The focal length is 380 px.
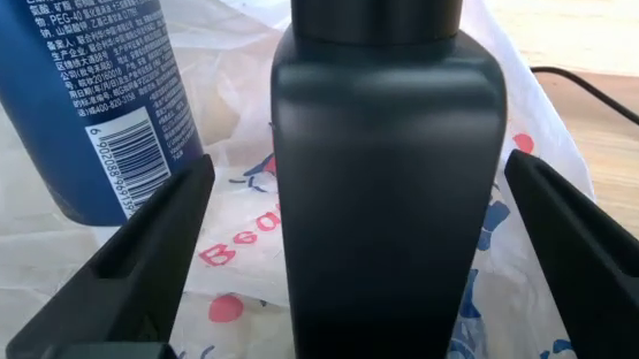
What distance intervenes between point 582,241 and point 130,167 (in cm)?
13.4

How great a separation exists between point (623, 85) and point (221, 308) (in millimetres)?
357

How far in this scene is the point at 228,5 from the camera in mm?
210

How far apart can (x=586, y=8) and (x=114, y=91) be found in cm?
41.4

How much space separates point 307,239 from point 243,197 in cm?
12.9

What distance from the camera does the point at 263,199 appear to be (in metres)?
0.193

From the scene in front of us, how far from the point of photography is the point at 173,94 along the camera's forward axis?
0.478ft

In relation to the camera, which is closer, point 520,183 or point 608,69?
point 520,183

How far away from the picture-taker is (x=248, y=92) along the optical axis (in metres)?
0.235

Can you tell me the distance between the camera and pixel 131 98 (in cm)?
12.6

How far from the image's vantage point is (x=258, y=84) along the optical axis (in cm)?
23.6

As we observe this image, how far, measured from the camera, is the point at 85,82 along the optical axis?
0.113 meters

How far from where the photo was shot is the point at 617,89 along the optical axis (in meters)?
0.299

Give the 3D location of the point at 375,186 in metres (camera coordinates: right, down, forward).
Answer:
(0.010, 0.001, 0.063)

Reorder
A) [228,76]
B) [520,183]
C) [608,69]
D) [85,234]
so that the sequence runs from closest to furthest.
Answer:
[520,183]
[85,234]
[228,76]
[608,69]

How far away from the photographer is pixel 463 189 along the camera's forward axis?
64 millimetres

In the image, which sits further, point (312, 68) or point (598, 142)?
point (598, 142)

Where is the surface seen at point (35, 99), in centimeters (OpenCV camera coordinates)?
(-8.0, -2.3, 10.9)

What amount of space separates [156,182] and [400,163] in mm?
107

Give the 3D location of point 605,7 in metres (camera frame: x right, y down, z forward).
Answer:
(0.268, -0.162, 0.341)

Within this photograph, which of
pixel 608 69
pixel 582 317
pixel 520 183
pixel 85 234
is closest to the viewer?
pixel 582 317

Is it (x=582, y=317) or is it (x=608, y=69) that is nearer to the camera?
(x=582, y=317)

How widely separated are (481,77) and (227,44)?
0.191m
